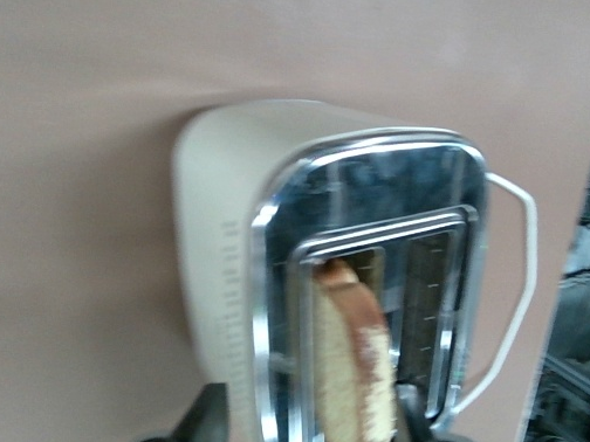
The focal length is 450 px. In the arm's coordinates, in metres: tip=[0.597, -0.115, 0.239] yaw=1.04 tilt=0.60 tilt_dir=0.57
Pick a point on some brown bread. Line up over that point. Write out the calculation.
Brown bread: at (350, 364)
Spot straight below the gripper: (241, 317)
Offset right in the picture ≈ 0.038 m
Offset up in the picture ≈ -0.017 m
Picture right, in the arm's axes = (cos(yaw), sin(yaw)) = (cos(1.04), sin(1.04)) = (0.506, 0.862)
Picture up, in the arm's axes = (-sin(yaw), cos(yaw)) = (-0.862, 0.506)
Move = offset right * picture right + offset up * picture up = 0.038 * (0.506, 0.862) + (-0.017) * (-0.862, 0.506) = (0.034, 0.024) m
Goal = tip + move = (0.597, -0.115) + (0.034, 0.024) = (0.631, -0.091) m
Distance to move = sqrt(0.034^2 + 0.024^2) = 0.042 m
Already lined up (within 0.02 m)? 0.042 >= 0.02, so no
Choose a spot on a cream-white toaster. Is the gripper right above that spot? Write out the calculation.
Cream-white toaster: at (215, 229)
Spot straight below the gripper: (241, 317)
Offset right in the picture ≈ 0.006 m (measured parallel to the ground, though from here the point appears left of the landing spot)
Offset up in the picture ≈ 0.029 m
Picture right, in the arm's axes = (cos(yaw), sin(yaw)) = (cos(1.04), sin(1.04)) = (0.506, 0.862)
Picture up, in the arm's axes = (-sin(yaw), cos(yaw)) = (-0.862, 0.506)
Move = offset right * picture right + offset up * picture up = 0.006 * (0.506, 0.862) + 0.029 * (-0.862, 0.506) = (-0.022, 0.020) m
Goal = tip + move = (0.597, -0.115) + (-0.022, 0.020) = (0.575, -0.095) m
Distance to move = sqrt((-0.022)^2 + 0.020^2) = 0.030 m
Lined up (within 0.02 m)? 0.030 >= 0.02, so no
